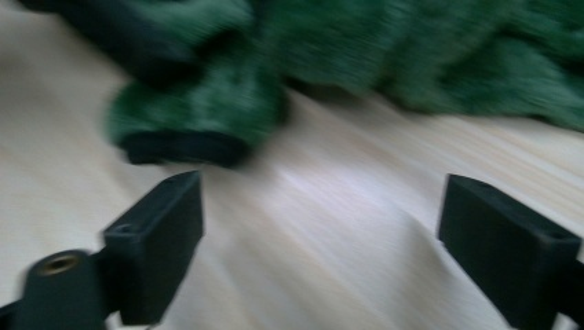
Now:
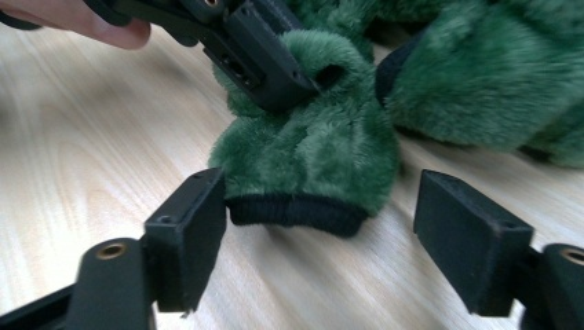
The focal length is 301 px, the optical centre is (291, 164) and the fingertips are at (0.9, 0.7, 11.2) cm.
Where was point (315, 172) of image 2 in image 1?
[200, 111]
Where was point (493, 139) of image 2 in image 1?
[349, 78]
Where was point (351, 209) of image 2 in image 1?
[231, 141]
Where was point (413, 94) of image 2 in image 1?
[279, 37]
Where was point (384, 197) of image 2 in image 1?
[262, 132]
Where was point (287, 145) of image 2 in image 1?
[177, 91]
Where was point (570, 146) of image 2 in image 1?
[413, 90]
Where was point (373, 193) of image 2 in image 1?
[250, 127]
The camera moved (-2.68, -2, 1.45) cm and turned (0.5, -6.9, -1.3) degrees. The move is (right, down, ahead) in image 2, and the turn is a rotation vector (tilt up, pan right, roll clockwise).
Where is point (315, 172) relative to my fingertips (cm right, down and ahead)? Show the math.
Match in image 1: (200, 111)
Lens distortion: small
Without the rotation = (200, 111) rotated by (-0.5, 6.9, 1.3) degrees = (240, 114)
Parallax in x = 240 - 315 = -75 px
Pixels from centre = 240 - 291 = -51 px
Depth = (focal length * move right - pixels from centre * move ahead) / parallax = (301 * (-2.68) - (-51) * 1.45) / (-75) = (-806.68 - (-73.95)) / (-75) = -732.73 / (-75) = 9.8 cm
Right of the camera = (x - centre x) * depth / focal length = (315 - 291) * 9.8 / 301 = 0.8 cm
Down from the camera = (y - centre y) * depth / focal length = (172 - 164) * 9.8 / 301 = 0.3 cm
Offset = (right, down, depth) - fingertips = (0.8, 0.3, 9.8) - (0.9, 0.7, 11.2) = (-0.1, -0.4, -1.4) cm
Between the fingers? yes
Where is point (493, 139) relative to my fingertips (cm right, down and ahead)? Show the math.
Match in image 1: (349, 78)
Lens distortion: small
Without the rotation = (349, 78) rotated by (-0.5, 6.9, 1.3) degrees = (389, 80)
Parallax in x = 389 - 493 = -104 px
Pixels from centre = 389 - 291 = 98 px
Depth = (focal length * move right - pixels from centre * move ahead) / parallax = (301 * (-2.68) - 98 * 1.45) / (-104) = (-806.68 - 142.1) / (-104) = -948.78 / (-104) = 9.1 cm
Right of the camera = (x - centre x) * depth / focal length = (493 - 291) * 9.1 / 301 = 6.1 cm
Down from the camera = (y - centre y) * depth / focal length = (139 - 164) * 9.1 / 301 = -0.8 cm
Offset = (right, down, depth) - fingertips = (6.1, -0.8, 9.1) - (0.9, 0.7, 11.2) = (5.2, -1.5, -2.1) cm
Between the fingers? no
